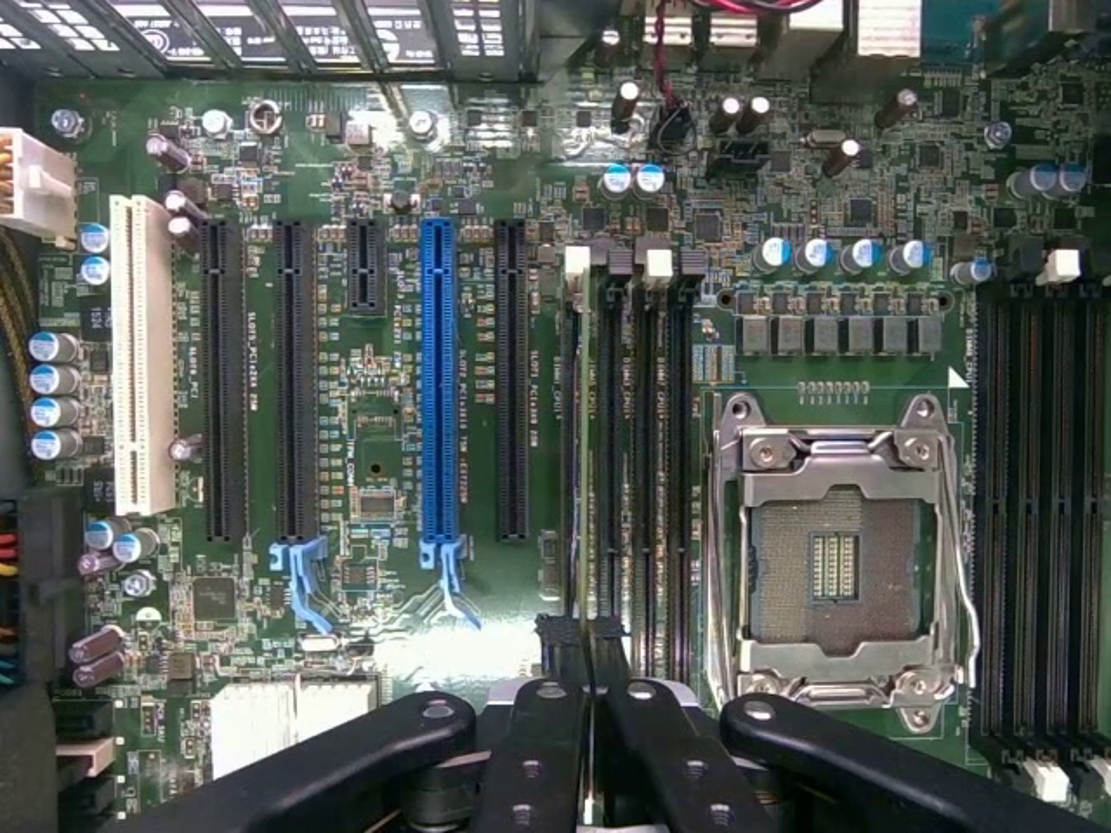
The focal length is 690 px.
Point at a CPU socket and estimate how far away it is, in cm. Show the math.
Position in the image: (835, 563)
Edges: (840, 706), (843, 427)
Size in pixels = sqrt((843 - 840)^2 + (706 - 427)^2) = 279 px
True size: about 8.4 cm
Distance = focal length * true size / size in pixels = 690 * 8.4 / 279 = 20.8 cm
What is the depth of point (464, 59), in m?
0.188
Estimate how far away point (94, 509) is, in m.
0.195
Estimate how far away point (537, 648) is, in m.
0.204
